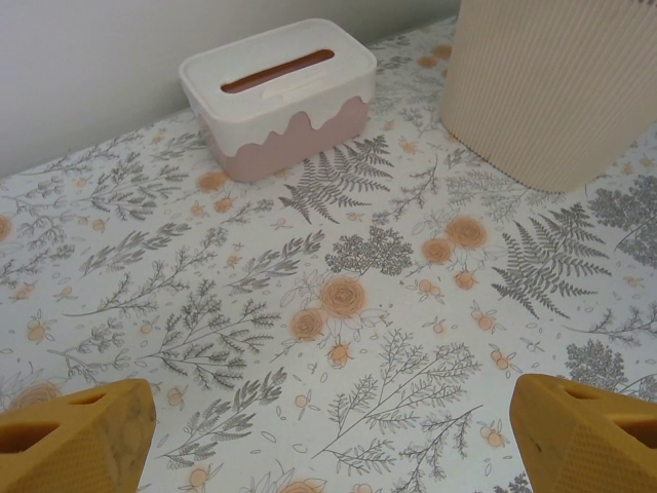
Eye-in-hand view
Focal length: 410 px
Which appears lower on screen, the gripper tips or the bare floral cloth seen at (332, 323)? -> the gripper tips
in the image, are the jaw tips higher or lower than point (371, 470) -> higher
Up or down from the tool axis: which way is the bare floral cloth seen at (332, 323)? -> down
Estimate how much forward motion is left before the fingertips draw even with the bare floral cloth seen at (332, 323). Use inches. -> 8.8
